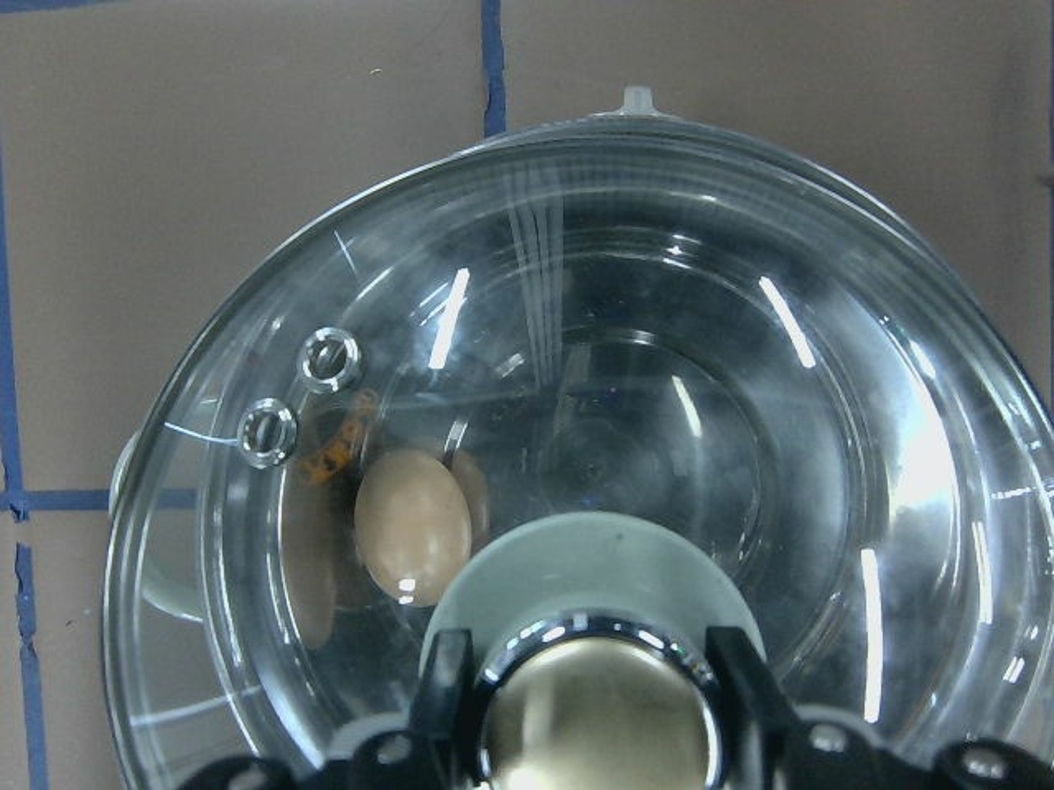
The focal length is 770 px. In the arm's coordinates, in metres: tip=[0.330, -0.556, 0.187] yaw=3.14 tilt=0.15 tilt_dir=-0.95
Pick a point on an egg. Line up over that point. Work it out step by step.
Egg: at (412, 509)
Spot straight below the gripper: (586, 670)
Gap right in the picture ≈ -0.065 m
Gap up in the picture ≈ 0.018 m
Picture right, in the arm's axes = (cos(yaw), sin(yaw)) = (cos(3.14), sin(3.14)) = (-1.000, 0.002)
Picture up, in the arm's axes = (-sin(yaw), cos(yaw)) = (-0.002, -1.000)
Move = gap right × picture right + gap up × picture up = -0.065 × (-1.000, 0.002) + 0.018 × (-0.002, -1.000) = (0.065, -0.018) m
Goal = tip + move = (0.330, -0.556) + (0.065, -0.018) = (0.395, -0.574) m
Distance to move = √(0.065² + (-0.018)²) = 0.067 m
Lined up to begin with (within 0.02 m)? 0.067 ≥ 0.02, so no
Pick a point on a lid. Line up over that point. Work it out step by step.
Lid: at (652, 320)
Spot straight below the gripper: (586, 670)
Gap right in the picture ≈ 0.024 m
Gap up in the picture ≈ 0.086 m
Picture right, in the arm's axes = (cos(yaw), sin(yaw)) = (cos(3.14), sin(3.14)) = (-1.000, 0.002)
Picture up, in the arm's axes = (-sin(yaw), cos(yaw)) = (-0.002, -1.000)
Move = gap right × picture right + gap up × picture up = 0.024 × (-1.000, 0.002) + 0.086 × (-0.002, -1.000) = (-0.024, -0.086) m
Goal = tip + move = (0.330, -0.556) + (-0.024, -0.086) = (0.306, -0.642) m
Distance to move = √((-0.024)² + (-0.086)²) = 0.089 m
Lined up to begin with (within 0.02 m)? 0.089 ≥ 0.02, so no
